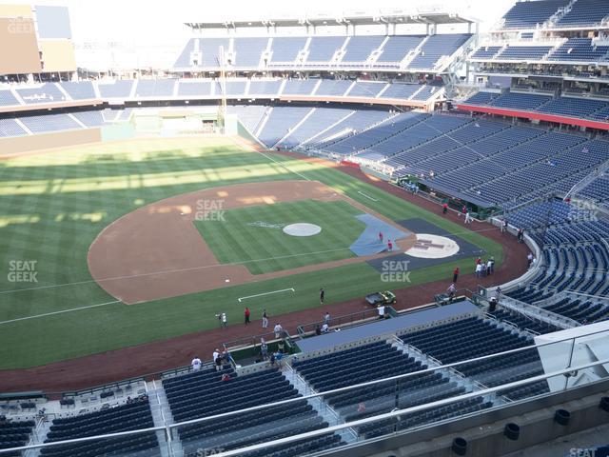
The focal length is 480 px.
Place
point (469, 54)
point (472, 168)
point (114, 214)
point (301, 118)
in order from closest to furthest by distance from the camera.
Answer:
point (114, 214), point (472, 168), point (469, 54), point (301, 118)

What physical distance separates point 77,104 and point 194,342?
58380 millimetres

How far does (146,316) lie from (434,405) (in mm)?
21434

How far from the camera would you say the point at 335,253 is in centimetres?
3244

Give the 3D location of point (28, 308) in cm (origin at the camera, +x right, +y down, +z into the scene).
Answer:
(-1442, 419, 2530)

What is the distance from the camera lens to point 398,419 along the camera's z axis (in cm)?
608

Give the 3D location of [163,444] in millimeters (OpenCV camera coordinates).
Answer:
(-1875, 2859, 6434)

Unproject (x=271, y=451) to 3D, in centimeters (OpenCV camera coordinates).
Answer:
(-41, 281, 612)

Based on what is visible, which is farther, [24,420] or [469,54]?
[469,54]

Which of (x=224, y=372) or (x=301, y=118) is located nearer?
(x=224, y=372)

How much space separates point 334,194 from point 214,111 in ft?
129

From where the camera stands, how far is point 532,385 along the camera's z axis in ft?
21.5

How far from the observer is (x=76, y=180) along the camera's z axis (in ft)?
161

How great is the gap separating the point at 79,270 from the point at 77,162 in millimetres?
31426

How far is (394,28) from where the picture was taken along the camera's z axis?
7700 cm

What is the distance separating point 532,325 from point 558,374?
15.1 metres

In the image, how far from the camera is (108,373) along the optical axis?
20453 millimetres

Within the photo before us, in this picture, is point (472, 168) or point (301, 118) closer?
point (472, 168)

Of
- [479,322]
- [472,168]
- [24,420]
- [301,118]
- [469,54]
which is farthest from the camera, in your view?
[301,118]

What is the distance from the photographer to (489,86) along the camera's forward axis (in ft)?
195

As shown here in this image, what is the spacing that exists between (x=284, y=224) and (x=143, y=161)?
28.2 meters

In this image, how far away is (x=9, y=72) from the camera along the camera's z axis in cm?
6606

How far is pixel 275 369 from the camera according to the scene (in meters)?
18.7
